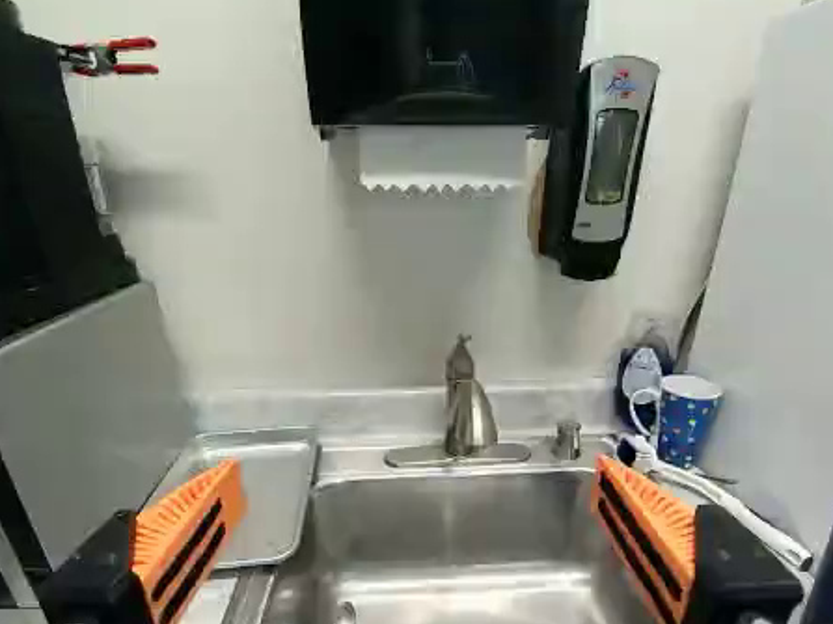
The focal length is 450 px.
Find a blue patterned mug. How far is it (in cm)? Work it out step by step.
Position in the image: (688, 399)
Edge pixels: (656, 448), (685, 375)
Apparent size = sqrt((685 - 656)**2 + (448 - 375)**2) = 79 px
Actual size ~ 13.1 cm
Depth = focal length * actual size / apparent size = 450 * 13.1 / 79 = 74.6 cm
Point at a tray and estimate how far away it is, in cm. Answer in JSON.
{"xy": [278, 459], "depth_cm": 78.4}
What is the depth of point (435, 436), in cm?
85.0
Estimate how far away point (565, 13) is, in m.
0.447
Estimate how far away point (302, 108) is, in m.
0.659
